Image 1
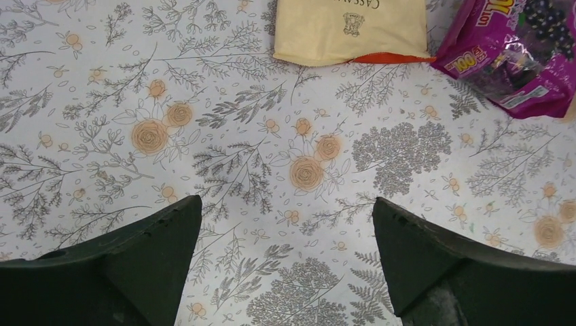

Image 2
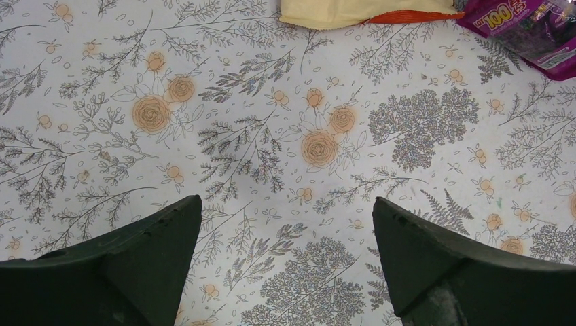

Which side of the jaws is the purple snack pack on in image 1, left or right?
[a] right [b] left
a
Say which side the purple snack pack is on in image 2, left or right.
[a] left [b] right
b
